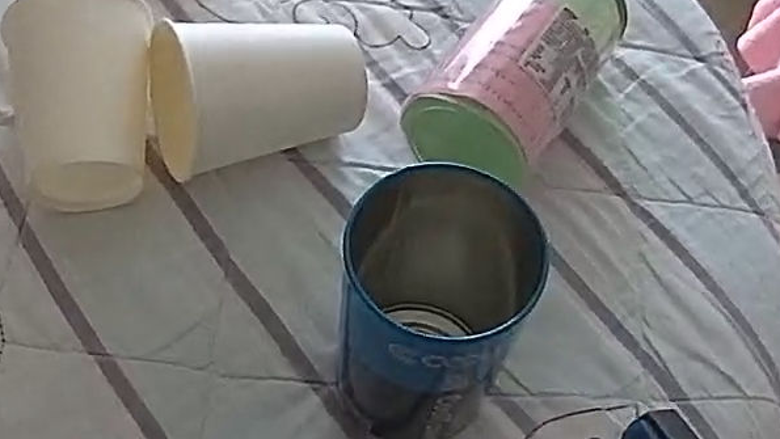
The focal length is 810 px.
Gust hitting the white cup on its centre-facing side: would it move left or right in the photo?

left

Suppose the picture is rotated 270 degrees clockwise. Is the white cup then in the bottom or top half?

bottom

